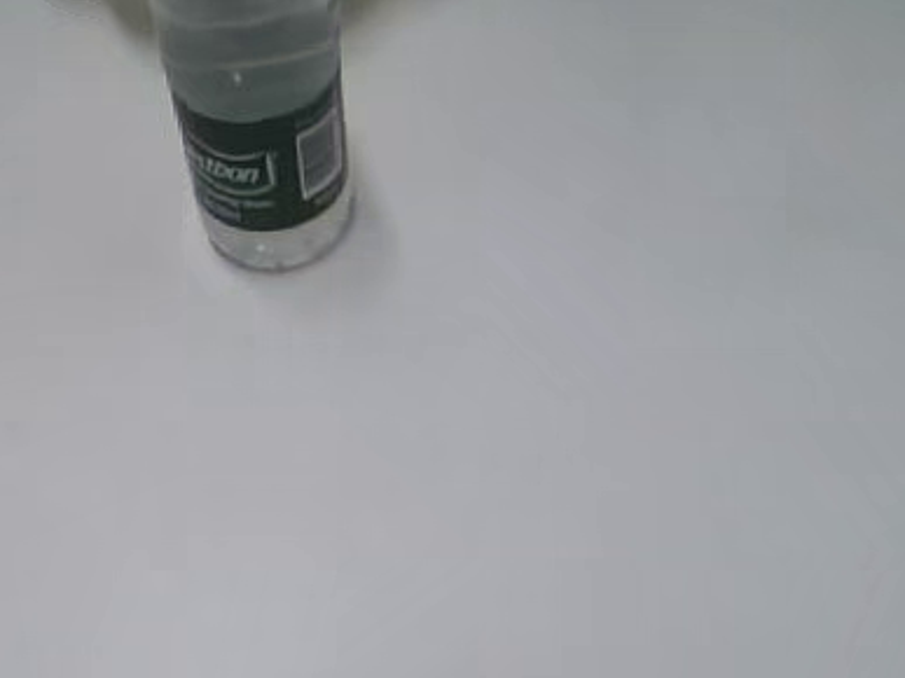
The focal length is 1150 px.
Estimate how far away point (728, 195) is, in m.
0.443
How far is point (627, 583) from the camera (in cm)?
36.8
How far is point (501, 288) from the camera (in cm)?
42.7
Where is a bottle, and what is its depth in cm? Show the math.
Pixel: (251, 54)
Edges: (182, 123), (343, 113)
Size in pixels = √((343 - 182)² + (123 - 113)²) = 161 px
Actual size ≈ 5.4 cm
Depth = focal length · actual size / size in pixels = 1150 · 5.4 / 161 = 38.6 cm
